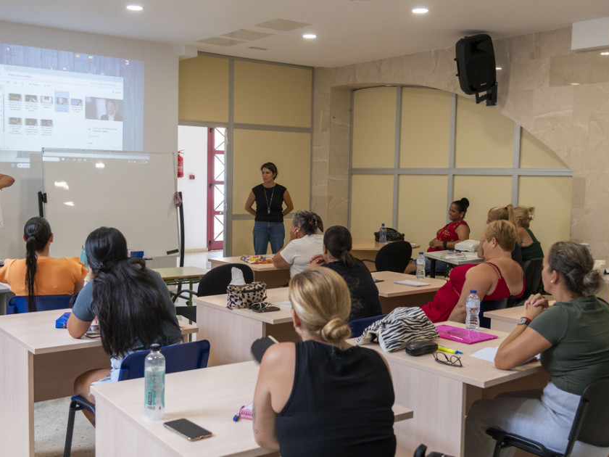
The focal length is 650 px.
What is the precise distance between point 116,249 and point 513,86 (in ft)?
19.1

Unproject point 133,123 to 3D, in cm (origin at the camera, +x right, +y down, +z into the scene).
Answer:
(-215, -131, 807)

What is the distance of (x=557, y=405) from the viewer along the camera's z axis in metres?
2.66

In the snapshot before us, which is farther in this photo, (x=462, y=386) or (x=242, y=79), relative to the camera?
(x=242, y=79)

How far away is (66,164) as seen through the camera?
24.2 ft

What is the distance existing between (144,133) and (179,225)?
1.25 metres

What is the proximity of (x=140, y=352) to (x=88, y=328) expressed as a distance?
55cm

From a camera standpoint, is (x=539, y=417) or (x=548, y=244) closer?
(x=539, y=417)

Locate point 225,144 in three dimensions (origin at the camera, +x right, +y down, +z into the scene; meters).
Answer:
(-1.13, -1.20, 9.25)

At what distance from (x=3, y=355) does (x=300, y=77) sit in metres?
7.25

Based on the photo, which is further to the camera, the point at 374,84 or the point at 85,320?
the point at 374,84

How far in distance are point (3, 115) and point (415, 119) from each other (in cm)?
529

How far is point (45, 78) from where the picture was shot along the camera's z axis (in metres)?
7.39

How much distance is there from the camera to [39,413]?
4.28 meters

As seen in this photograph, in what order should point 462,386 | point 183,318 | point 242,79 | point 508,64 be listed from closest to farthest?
point 462,386 → point 183,318 → point 508,64 → point 242,79

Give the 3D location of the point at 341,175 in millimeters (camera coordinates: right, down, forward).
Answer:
(577, -825, 10002)

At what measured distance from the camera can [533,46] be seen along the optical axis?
7.25 metres

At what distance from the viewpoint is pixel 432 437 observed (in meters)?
2.76

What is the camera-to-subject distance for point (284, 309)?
3954 mm

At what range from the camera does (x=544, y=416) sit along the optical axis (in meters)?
2.68

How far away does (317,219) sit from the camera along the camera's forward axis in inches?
215

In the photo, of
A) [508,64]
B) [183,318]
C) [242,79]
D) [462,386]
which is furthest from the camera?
[242,79]

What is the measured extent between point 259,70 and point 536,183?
13.6 ft
